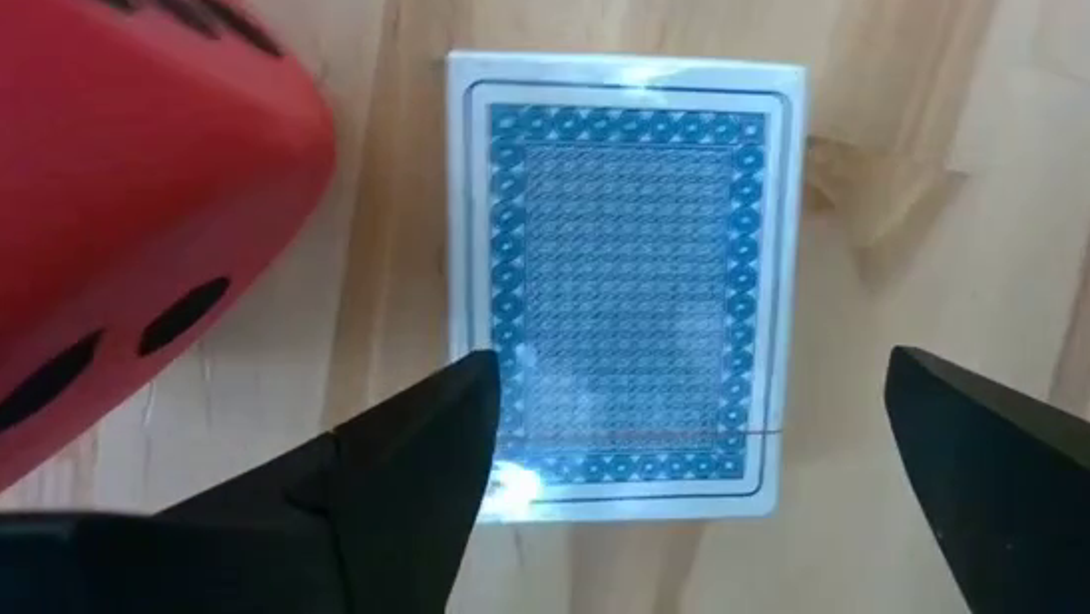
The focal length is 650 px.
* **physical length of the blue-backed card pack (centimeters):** 9.2
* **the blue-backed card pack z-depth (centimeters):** 12.3
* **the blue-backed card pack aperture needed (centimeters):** 6.6
